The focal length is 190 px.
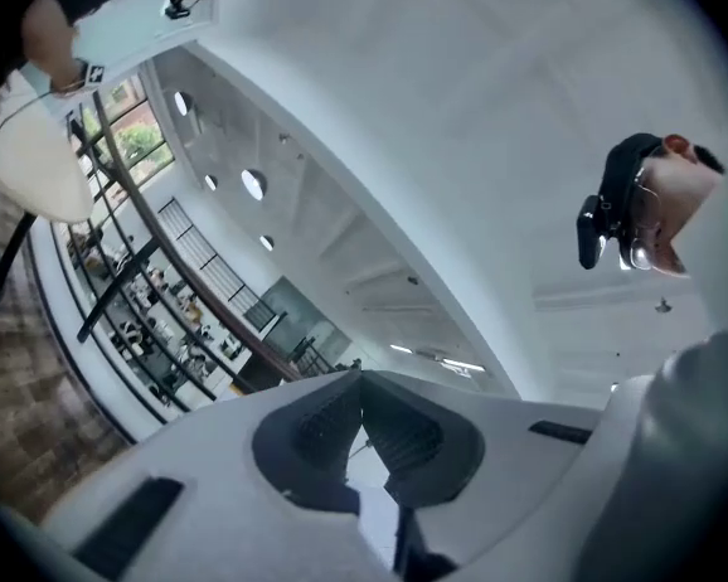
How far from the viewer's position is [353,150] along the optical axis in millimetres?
1255

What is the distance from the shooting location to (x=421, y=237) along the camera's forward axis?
57.01 inches

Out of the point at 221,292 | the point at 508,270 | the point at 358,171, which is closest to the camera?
the point at 358,171

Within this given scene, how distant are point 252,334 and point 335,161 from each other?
1.297 metres

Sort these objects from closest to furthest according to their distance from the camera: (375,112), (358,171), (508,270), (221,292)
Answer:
1. (358,171)
2. (375,112)
3. (508,270)
4. (221,292)

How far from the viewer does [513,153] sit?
4.774 feet

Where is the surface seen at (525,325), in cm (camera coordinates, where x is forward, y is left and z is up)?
(225.6, -230.5, -52.9)

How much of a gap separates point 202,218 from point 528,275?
913.8 cm

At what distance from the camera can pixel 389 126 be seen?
4.832ft

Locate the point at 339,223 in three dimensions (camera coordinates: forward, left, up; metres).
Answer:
(4.334, 0.584, 1.608)

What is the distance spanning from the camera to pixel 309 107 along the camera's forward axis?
44.12 inches

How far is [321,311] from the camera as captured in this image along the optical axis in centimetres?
738.9

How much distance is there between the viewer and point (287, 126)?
115.8cm

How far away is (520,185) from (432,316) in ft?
12.014

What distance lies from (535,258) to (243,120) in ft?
21.211

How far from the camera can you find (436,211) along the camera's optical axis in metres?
1.586

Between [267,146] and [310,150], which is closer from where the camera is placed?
[310,150]

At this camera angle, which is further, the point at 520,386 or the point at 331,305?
the point at 331,305

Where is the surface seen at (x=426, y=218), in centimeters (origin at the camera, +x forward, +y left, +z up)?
(151.0, -53.4, 61.1)

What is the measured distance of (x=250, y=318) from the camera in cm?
606.8

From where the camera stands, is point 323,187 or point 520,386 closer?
point 520,386

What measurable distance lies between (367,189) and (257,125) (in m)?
4.181

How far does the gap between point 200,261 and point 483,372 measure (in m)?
9.265
